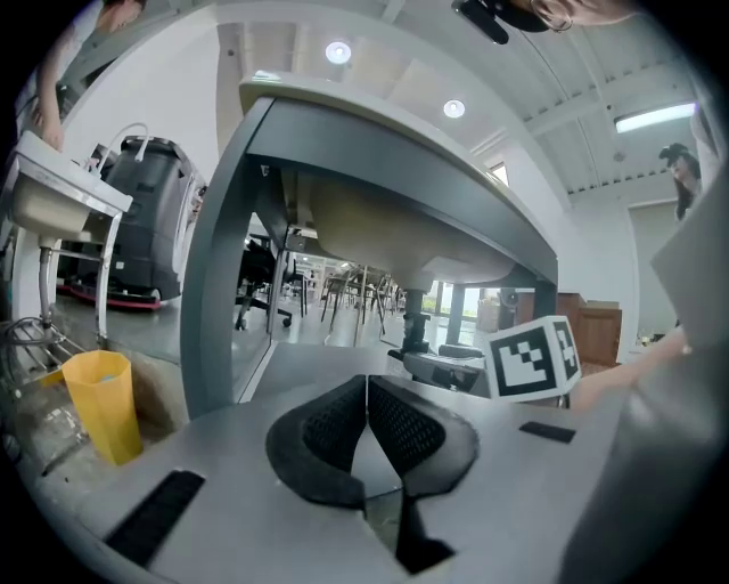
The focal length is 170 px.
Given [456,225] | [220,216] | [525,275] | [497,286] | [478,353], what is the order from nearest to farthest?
[220,216], [456,225], [478,353], [525,275], [497,286]

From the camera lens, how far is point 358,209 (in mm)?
212

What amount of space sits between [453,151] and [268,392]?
399mm

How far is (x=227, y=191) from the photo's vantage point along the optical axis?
0.288 ft

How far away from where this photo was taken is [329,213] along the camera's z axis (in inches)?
9.46

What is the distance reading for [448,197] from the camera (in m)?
0.157

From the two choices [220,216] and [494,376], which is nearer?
[220,216]

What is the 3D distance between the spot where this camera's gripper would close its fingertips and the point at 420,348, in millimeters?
189

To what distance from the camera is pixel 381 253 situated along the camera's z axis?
299 millimetres

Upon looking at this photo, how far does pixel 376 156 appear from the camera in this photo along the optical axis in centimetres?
12.8

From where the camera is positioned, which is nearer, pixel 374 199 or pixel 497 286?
pixel 374 199

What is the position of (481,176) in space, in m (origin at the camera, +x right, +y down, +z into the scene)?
(0.147, -0.146, 0.170)

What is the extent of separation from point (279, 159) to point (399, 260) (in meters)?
0.248

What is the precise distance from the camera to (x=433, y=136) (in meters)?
0.143

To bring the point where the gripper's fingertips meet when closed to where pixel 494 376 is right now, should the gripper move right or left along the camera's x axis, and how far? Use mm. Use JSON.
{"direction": "right", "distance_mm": 115}

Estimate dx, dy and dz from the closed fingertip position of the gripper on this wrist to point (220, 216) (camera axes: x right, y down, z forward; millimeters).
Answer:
(-105, -103, -21)

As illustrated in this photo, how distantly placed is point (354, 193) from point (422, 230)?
105 millimetres

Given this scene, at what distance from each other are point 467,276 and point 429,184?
279mm

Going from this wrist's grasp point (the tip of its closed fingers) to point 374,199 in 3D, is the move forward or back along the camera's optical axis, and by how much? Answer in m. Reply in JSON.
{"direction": "forward", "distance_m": 0.083}

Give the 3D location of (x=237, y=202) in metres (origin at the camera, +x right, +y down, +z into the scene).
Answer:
(-0.099, -0.069, 0.106)

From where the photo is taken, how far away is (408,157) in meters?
0.138

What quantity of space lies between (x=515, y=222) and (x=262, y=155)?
0.332m

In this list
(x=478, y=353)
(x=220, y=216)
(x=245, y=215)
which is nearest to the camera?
(x=220, y=216)

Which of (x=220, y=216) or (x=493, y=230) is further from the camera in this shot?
(x=493, y=230)

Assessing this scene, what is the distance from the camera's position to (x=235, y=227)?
0.114 metres

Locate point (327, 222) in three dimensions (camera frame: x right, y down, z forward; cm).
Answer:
(-6.0, -10.7, 25.7)

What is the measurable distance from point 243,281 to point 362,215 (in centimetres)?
122.4
